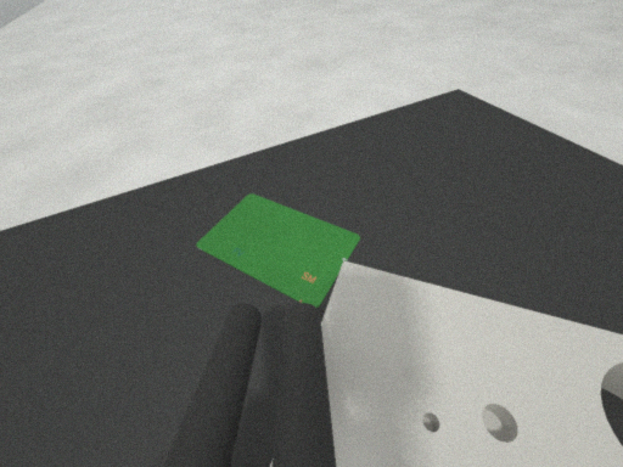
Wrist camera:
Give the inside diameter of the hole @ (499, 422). 9 millimeters
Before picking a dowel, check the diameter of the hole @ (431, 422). 5 millimeters
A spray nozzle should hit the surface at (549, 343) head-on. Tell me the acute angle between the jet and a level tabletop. 90 deg
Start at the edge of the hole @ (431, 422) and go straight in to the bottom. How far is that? 8 millimeters
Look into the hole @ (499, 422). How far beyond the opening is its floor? 9 millimeters
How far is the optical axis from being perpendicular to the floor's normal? 49 deg
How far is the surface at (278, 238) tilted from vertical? 90 deg
